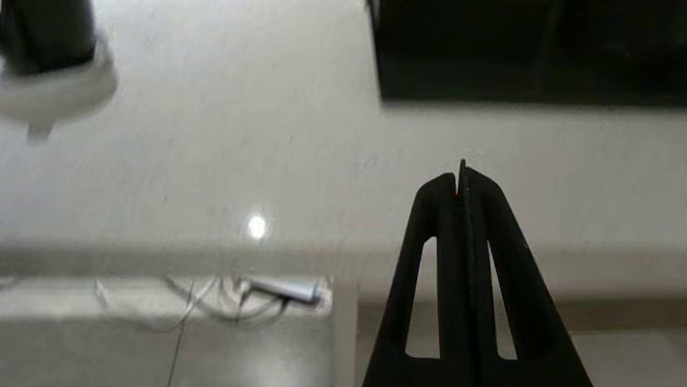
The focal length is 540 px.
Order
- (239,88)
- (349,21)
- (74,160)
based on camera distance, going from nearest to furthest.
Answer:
(74,160) < (239,88) < (349,21)

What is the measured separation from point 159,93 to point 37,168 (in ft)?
0.34

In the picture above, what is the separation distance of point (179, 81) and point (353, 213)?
197 mm

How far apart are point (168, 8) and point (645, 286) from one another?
0.49 m

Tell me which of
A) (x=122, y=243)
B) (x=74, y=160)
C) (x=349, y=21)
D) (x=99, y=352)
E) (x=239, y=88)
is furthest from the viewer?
(x=99, y=352)

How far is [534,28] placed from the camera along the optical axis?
1.586ft

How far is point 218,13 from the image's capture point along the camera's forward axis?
52.9 cm

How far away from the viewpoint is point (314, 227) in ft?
1.12

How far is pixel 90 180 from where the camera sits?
0.37m

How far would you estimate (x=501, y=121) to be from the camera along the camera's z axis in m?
0.42

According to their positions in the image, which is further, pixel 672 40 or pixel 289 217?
pixel 672 40

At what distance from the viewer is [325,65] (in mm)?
469

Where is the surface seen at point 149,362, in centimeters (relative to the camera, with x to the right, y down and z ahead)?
(-42.1, 37.3, 123.1)

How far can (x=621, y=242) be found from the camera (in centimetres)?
34.5

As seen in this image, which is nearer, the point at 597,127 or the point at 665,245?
the point at 665,245

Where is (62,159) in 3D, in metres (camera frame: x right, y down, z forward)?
(-0.187, -0.022, 0.388)

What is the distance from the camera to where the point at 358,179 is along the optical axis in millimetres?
370

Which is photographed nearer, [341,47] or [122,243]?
[122,243]

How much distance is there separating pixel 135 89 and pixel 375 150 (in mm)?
198

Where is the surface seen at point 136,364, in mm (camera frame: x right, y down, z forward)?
(-449, 376, 1231)

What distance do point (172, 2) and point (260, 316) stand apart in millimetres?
893

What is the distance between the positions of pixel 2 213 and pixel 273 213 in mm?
163

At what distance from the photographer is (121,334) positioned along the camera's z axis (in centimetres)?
127.8
